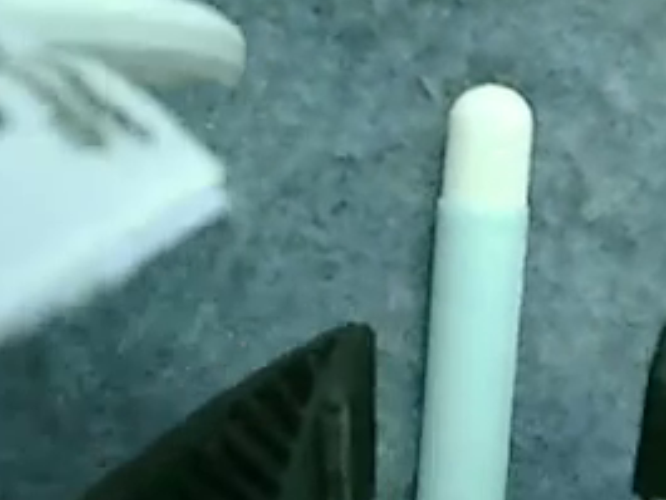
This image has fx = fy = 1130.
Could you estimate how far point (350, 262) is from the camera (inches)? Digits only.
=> 6.1
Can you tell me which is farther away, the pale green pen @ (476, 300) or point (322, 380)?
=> pale green pen @ (476, 300)
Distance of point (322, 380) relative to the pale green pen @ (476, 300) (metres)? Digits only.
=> 0.036
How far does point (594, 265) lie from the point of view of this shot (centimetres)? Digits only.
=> 15.1
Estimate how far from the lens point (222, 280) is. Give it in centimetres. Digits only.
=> 15.7
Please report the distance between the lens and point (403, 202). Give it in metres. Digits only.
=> 0.152
